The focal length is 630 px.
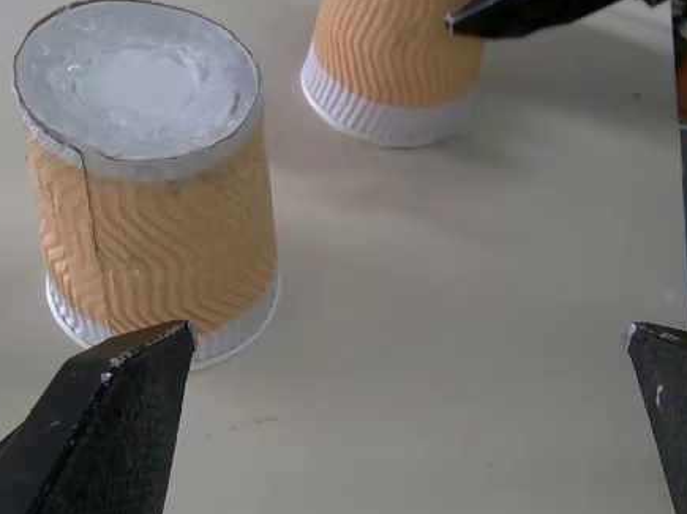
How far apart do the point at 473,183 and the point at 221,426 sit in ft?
0.462

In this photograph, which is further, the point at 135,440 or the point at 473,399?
the point at 473,399

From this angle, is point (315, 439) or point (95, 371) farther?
point (315, 439)

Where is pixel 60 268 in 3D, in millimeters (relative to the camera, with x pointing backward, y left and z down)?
(-168, 76, 3)

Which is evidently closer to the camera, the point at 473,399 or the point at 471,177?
the point at 473,399

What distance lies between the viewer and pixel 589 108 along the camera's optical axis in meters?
0.299

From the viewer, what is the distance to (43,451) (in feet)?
0.202

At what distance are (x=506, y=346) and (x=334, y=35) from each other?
130 mm

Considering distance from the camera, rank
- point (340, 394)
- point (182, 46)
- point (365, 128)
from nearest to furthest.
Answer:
point (182, 46)
point (340, 394)
point (365, 128)

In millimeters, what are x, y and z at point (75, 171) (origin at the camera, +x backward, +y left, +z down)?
(-137, 58, -19)

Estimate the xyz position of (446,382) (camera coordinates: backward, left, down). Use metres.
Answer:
(-0.204, -0.034, 0.042)

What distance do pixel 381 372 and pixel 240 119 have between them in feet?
0.323

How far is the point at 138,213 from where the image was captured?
145mm

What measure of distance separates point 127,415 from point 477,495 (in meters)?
0.141

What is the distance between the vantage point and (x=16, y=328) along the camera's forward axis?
0.192 metres

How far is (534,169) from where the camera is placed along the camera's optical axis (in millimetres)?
268

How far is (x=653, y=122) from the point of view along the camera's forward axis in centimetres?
30.3

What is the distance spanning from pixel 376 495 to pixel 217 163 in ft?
0.350

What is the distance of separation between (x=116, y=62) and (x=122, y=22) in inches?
0.47

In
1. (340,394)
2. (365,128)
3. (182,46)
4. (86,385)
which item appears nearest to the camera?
(86,385)

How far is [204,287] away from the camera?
6.68 inches

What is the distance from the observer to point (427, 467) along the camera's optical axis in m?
0.187

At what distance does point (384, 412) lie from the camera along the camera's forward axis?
7.68 inches
